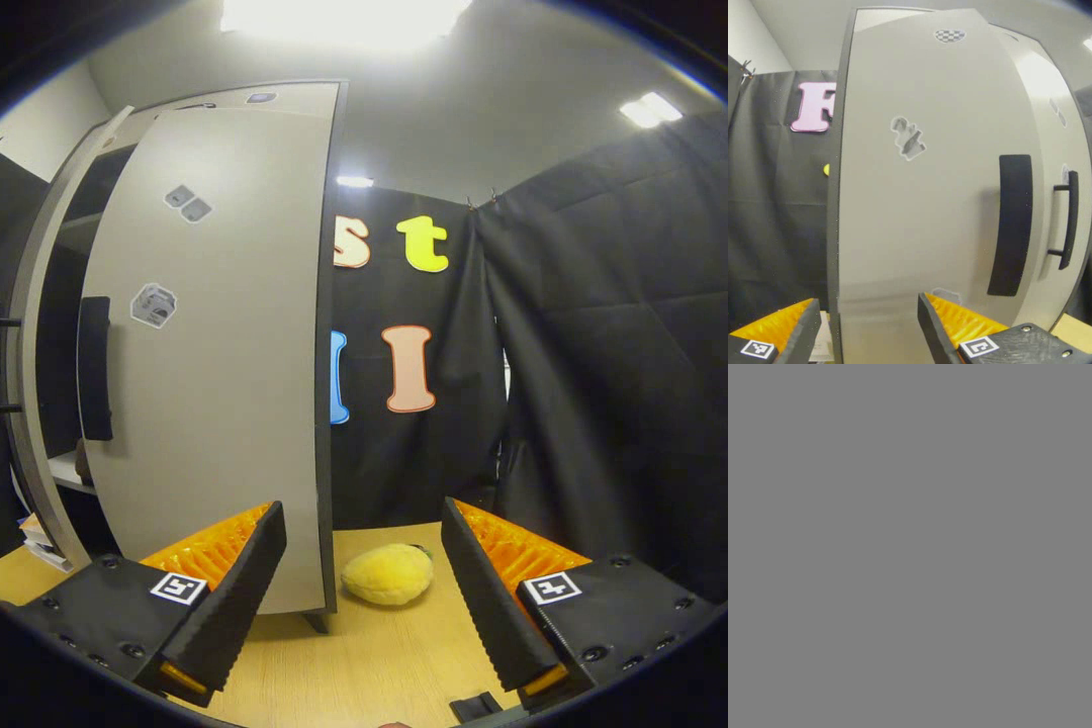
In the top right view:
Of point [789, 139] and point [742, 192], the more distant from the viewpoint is point [789, 139].
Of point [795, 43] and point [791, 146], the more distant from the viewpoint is point [795, 43].
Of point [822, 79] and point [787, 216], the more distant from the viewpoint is point [822, 79].
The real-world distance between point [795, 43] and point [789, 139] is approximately 2529 mm.
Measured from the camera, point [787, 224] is 843 mm away.
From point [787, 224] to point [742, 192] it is 301 mm.
